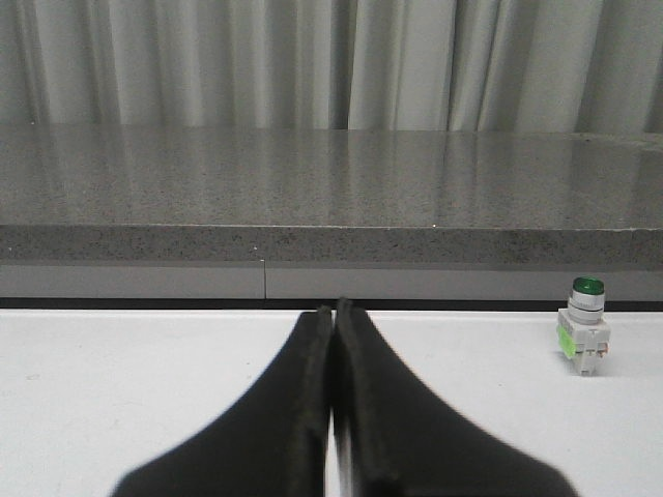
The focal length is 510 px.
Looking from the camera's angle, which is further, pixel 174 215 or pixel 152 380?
pixel 174 215

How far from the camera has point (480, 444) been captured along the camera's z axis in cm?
6.5

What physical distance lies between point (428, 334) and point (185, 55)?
813 millimetres

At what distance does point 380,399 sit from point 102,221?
500 mm

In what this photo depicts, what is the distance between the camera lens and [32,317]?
1.723ft

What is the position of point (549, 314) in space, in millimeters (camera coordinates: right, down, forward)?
(229, 93, 538)

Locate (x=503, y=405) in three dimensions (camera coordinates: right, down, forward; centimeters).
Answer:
(13.6, 14.2, 40.4)

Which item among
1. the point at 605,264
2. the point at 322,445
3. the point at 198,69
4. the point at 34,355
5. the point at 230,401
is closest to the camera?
the point at 322,445

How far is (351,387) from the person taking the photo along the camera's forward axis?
0.087m

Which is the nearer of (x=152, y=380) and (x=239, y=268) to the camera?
(x=152, y=380)

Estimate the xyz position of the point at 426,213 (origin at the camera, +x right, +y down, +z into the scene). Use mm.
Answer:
(101, -13, 547)

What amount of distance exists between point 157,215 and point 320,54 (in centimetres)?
63.7

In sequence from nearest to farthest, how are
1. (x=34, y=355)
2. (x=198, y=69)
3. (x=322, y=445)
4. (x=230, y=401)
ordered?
(x=322, y=445)
(x=230, y=401)
(x=34, y=355)
(x=198, y=69)

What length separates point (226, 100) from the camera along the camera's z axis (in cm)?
111.5

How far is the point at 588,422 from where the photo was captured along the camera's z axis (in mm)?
386

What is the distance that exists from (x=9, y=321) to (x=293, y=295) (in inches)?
11.25

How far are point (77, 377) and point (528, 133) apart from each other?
939 millimetres

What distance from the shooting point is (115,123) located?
3.698 feet

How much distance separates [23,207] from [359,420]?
0.591 meters

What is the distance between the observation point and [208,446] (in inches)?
2.56

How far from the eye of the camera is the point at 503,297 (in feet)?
1.808

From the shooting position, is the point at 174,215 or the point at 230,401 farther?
the point at 174,215

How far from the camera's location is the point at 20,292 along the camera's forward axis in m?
0.546
